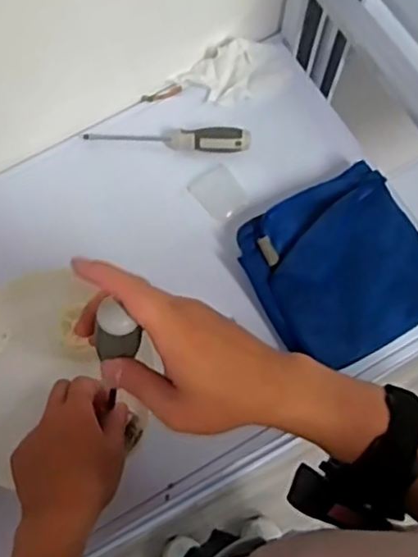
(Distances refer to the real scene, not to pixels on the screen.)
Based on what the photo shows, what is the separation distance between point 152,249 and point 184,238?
0.038 metres

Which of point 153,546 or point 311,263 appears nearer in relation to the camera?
point 311,263

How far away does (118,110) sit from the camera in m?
0.748

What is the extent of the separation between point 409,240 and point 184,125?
28.2 cm

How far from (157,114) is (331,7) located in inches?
8.74

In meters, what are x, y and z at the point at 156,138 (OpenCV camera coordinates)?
(-0.060, -0.160, 0.730)

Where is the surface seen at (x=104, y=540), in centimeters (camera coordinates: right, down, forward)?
(-24.7, 61.7, 148.0)

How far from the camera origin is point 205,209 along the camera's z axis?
0.710 meters

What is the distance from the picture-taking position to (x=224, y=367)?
398mm

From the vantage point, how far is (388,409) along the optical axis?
0.427m

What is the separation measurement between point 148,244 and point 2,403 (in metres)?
0.232

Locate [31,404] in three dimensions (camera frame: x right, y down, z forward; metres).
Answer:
(-0.170, 0.120, 0.601)

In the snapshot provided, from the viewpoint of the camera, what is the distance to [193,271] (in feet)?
2.271

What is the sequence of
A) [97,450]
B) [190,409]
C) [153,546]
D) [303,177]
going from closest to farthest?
[190,409], [97,450], [303,177], [153,546]

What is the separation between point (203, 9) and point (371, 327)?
38.7cm

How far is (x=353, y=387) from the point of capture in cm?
43.9

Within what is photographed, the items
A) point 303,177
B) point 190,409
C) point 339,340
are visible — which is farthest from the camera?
point 303,177

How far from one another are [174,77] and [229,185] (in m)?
0.151

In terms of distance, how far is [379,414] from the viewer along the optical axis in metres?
0.426

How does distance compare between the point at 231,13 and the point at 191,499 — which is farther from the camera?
the point at 191,499

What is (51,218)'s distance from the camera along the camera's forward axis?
708 mm

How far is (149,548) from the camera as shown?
1.525 meters

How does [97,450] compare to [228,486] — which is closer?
[97,450]
